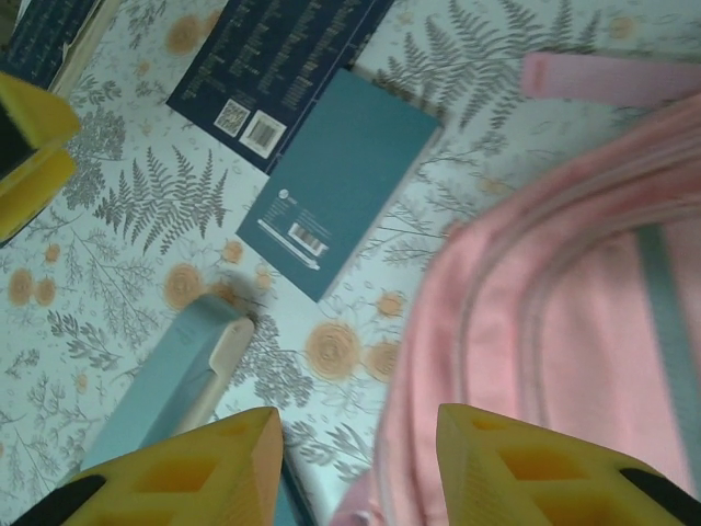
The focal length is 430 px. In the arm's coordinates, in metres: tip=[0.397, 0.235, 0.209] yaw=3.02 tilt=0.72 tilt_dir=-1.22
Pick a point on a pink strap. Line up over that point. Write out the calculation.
Pink strap: pixel (587, 77)
Where the gripper would land: (447, 381)
Offset right in the picture ≈ 0.085 m
Offset up in the picture ≈ 0.179 m
Picture right, in the arm's axes = (cos(yaw), sin(yaw)) = (cos(3.02), sin(3.02)) = (-0.993, 0.121)
Picture up, in the arm's axes = (-sin(yaw), cos(yaw)) = (-0.121, -0.993)
Move = offset right × picture right + offset up × picture up = 0.085 × (-0.993, 0.121) + 0.179 × (-0.121, -0.993) = (-0.106, -0.167) m
Goal = tip + move = (0.397, 0.235) + (-0.106, -0.167) = (0.291, 0.068) m
Distance to move = √((-0.106)² + (-0.167)²) = 0.198 m
Lined up already (within 0.02 m)? 0.198 ≥ 0.02, so no
